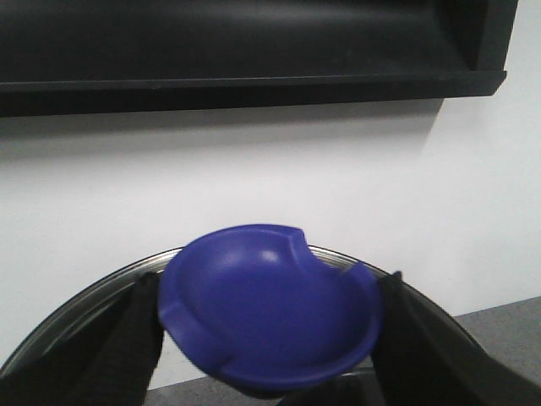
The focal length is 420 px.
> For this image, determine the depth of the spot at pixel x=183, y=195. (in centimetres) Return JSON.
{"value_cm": 39.4}
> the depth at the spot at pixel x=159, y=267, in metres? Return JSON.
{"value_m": 0.202}
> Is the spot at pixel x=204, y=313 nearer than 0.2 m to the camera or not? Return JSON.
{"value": true}
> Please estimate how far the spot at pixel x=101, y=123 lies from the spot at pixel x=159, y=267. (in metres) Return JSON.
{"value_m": 0.198}
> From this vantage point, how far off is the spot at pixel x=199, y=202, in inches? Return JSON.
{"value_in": 15.8}
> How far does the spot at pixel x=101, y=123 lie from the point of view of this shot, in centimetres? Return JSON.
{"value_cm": 35.3}
